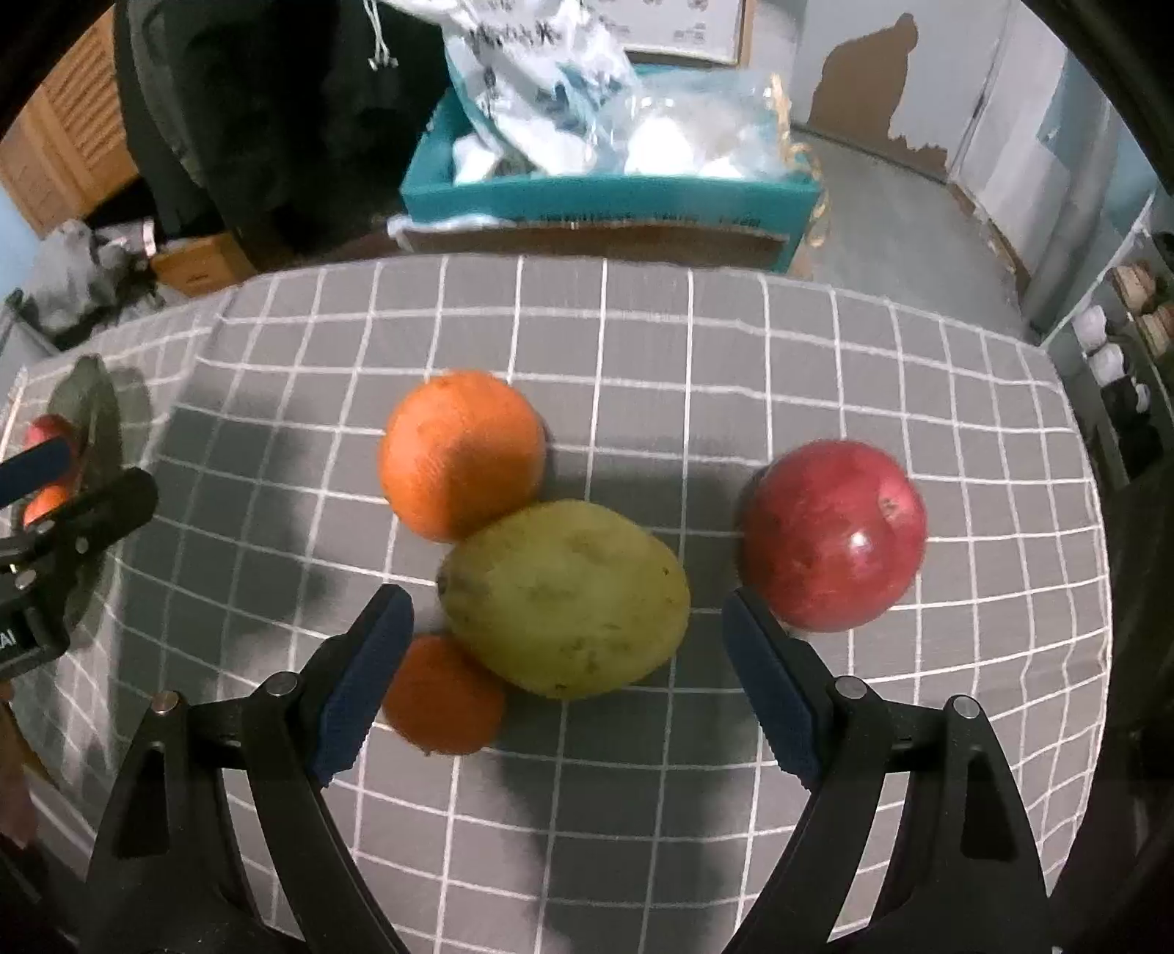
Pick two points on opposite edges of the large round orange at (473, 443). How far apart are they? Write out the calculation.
Actual size ≈ 6.1 cm
Edge pixels: (383, 491), (536, 411)
Size in pixels = sqrt((536 - 383)^2 + (491 - 411)^2) = 173 px
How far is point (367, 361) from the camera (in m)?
0.21
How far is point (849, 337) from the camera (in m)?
0.19
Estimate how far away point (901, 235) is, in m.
0.79
